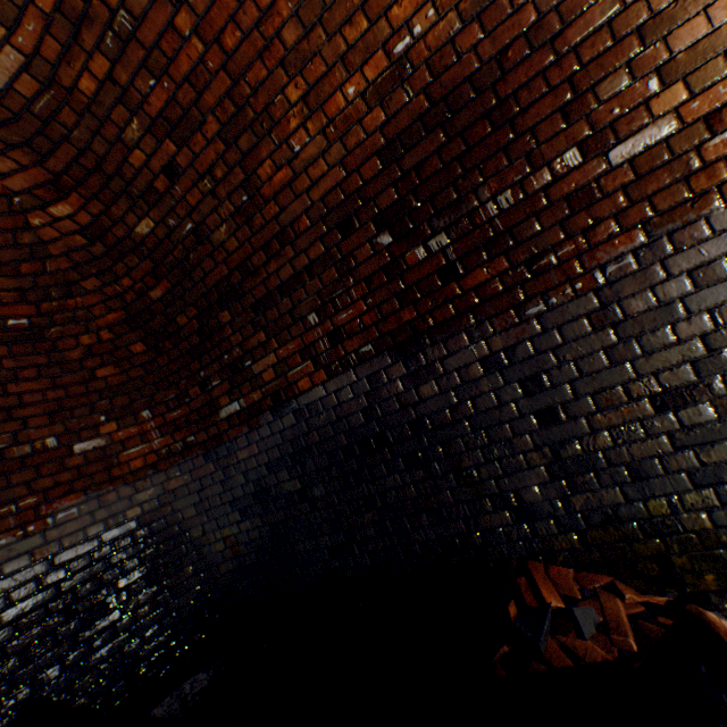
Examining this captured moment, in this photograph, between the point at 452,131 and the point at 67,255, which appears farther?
the point at 67,255

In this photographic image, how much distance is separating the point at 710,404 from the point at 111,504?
13.0ft

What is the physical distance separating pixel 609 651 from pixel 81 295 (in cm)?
394

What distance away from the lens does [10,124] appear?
85.5 inches

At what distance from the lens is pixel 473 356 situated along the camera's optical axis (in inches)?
80.7

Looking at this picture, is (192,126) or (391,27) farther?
(192,126)

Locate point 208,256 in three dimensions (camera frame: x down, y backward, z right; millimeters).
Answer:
(-783, -2650, -1131)

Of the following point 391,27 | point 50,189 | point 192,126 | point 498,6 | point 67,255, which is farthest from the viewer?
point 67,255

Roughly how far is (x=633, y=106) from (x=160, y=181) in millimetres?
2658

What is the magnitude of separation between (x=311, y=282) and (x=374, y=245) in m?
0.50

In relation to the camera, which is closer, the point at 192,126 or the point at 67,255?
the point at 192,126

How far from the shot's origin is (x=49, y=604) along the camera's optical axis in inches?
97.8

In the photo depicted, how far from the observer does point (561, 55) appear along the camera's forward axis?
163cm

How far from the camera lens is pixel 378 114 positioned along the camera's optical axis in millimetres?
1960

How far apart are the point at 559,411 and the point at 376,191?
5.18 ft

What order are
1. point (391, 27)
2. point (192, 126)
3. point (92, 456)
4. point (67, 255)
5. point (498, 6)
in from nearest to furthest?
point (498, 6) < point (391, 27) < point (192, 126) < point (67, 255) < point (92, 456)

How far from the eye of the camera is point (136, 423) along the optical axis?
320 cm

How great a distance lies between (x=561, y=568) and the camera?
1945 millimetres

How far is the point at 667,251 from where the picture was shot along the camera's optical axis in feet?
5.28

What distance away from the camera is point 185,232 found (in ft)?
8.53

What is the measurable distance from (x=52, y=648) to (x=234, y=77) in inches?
147

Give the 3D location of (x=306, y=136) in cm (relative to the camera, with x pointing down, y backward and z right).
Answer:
(-131, -211, -33)

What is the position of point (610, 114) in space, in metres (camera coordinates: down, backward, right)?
(-1.11, -1.62, 1.10)
